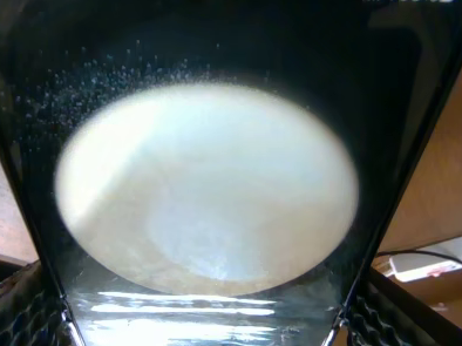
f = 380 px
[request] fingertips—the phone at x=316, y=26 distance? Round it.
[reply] My estimate: 7 cm.
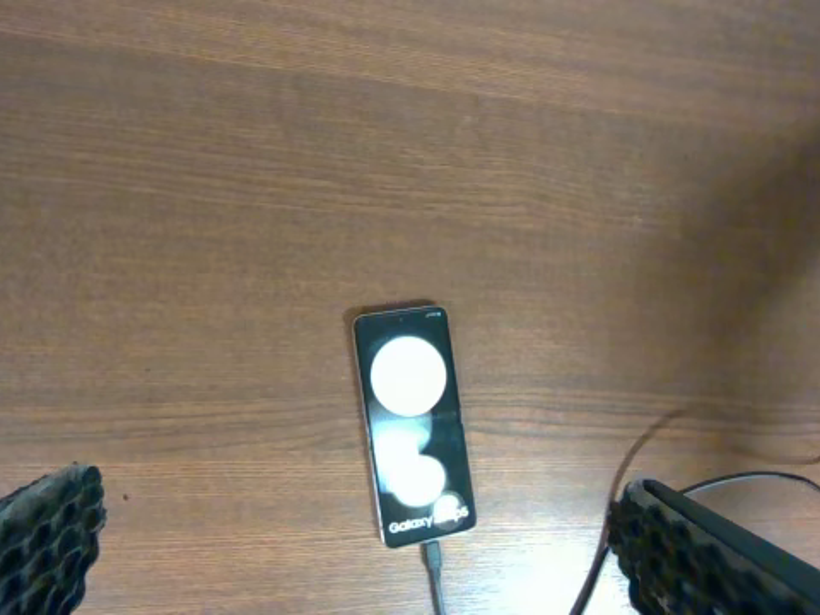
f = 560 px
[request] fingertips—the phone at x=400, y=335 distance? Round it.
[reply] My estimate: 31 cm.
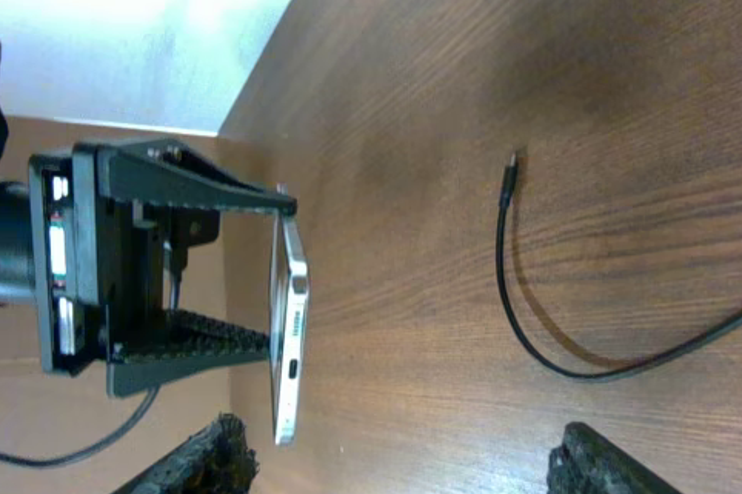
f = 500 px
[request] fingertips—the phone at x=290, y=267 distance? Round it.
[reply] My estimate: 9 cm.
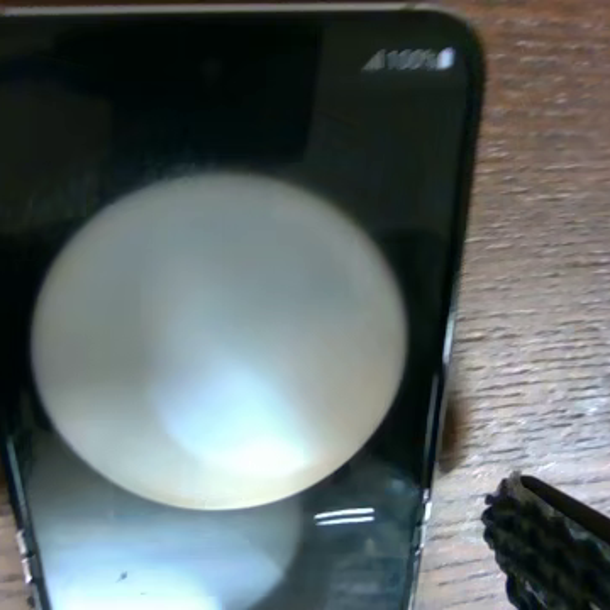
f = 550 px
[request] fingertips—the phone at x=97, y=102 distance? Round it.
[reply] My estimate: 7 cm.
